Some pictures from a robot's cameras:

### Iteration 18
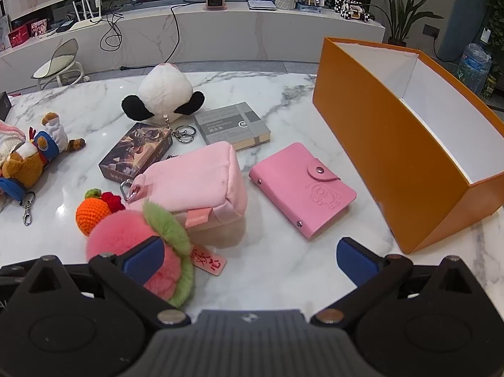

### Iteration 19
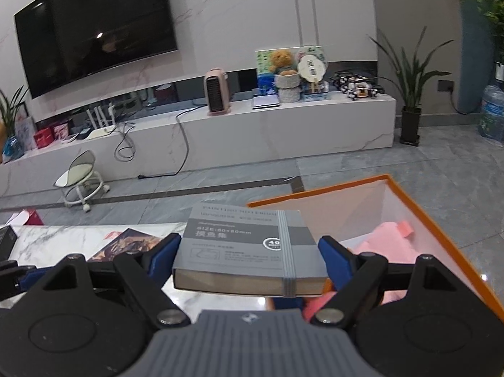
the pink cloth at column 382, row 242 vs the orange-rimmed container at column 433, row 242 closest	The orange-rimmed container.
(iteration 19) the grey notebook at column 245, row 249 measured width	7.2 centimeters.
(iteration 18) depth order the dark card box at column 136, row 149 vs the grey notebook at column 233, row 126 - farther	The grey notebook.
